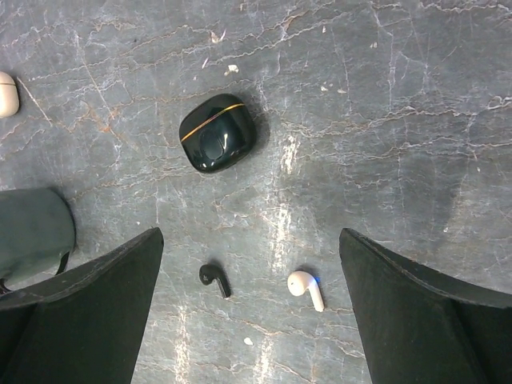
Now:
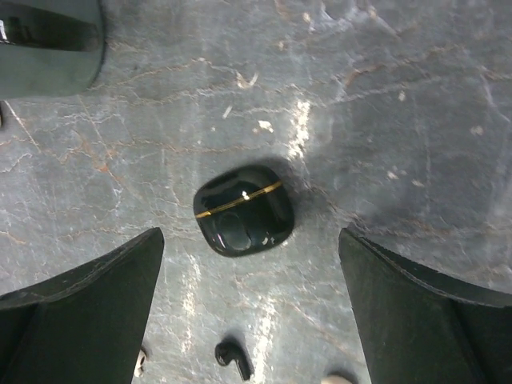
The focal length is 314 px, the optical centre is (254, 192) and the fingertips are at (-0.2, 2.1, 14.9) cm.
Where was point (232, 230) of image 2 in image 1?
[209, 144]
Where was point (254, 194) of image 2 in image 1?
[222, 111]
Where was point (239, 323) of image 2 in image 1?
[219, 245]
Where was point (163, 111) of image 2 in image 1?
[156, 71]
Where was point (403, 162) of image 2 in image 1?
[330, 77]
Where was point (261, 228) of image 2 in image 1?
[230, 138]
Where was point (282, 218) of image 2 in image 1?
[246, 131]
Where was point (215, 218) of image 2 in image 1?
[195, 136]
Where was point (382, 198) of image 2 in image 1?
[319, 107]
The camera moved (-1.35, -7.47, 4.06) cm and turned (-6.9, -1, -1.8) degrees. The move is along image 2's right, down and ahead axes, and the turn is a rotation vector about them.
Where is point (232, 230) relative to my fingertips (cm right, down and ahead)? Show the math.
Match in image 1: (209, 144)
Lens distortion: small
Corrected for the turn = (209, 144) rotated by (6.9, 1, 1.8) degrees = (216, 103)
Shift in y = 103 − 230 = -127 px
Pixels from centre = 103 − 192 = -89 px
Depth = (focal length × move down − pixels from centre × move ahead) ÷ shift = (314 × (-7.47) − (-89) × 4.06) ÷ (-127) = (-2345.58 − (-361.34)) ÷ (-127) = -1984.24 ÷ (-127) = 15.6 cm
Right of the camera = (x − centre x) × depth ÷ focal length = (232 − 254) × 15.6 ÷ 314 = -1.1 cm
Down from the camera = (y − centre y) × depth ÷ focal length = (230 − 192) × 15.6 ÷ 314 = 1.9 cm
From the fingertips = (right, down, depth) − fingertips = (-1.1, 1.9, 15.6) − (-0.2, 2.1, 14.9) = (-0.9, -0.2, 0.7) cm
Is that point where the fingertips would close? maybe
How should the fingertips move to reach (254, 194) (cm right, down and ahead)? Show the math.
Match in image 1: (222, 111)
Lens distortion: small
Corrected for the turn = (222, 111) rotated by (6.9, 1, 1.8) degrees = (230, 68)
Shift in y = 68 − 194 = -126 px
Pixels from centre = 68 − 192 = -124 px
Depth = (focal length × move down − pixels from centre × move ahead) ÷ shift = (314 × (-7.47) − (-124) × 4.06) ÷ (-126) = (-2345.58 − (-503.44)) ÷ (-126) = -1842.14 ÷ (-126) = 14.6 cm
Right of the camera = (x − centre x) × depth ÷ focal length = (254 − 254) × 14.6 ÷ 314 = 0.0 cm
Down from the camera = (y − centre y) × depth ÷ focal length = (194 − 192) × 14.6 ÷ 314 = 0.1 cm
From the fingertips = (right, down, depth) − fingertips = (0.0, 0.1, 14.6) − (-0.2, 2.1, 14.9) = (0.2, -2.0, -0.3) cm
Is that point where the fingertips would close? maybe
